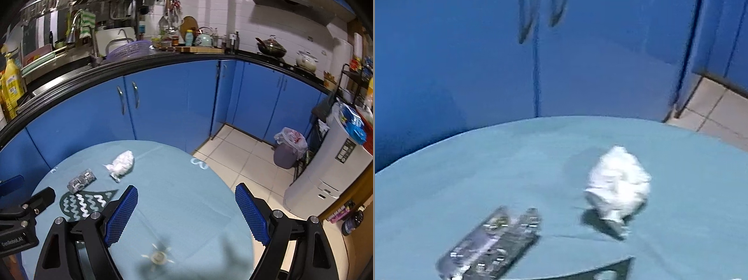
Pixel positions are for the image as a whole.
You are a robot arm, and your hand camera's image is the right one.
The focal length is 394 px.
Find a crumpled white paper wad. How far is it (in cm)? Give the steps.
Pixel: (618, 183)
Opposite edges: (590, 169), (641, 207)
Size in pixels = √((641 − 590)² + (207 − 169)²) = 64 px
Physical size ≈ 4.9 cm
Distance from the camera = focal length × physical size / size in pixels = 394 × 4.9 / 64 = 30.2 cm
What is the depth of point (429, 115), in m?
0.407
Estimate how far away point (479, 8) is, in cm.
38.7
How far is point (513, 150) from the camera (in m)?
0.356
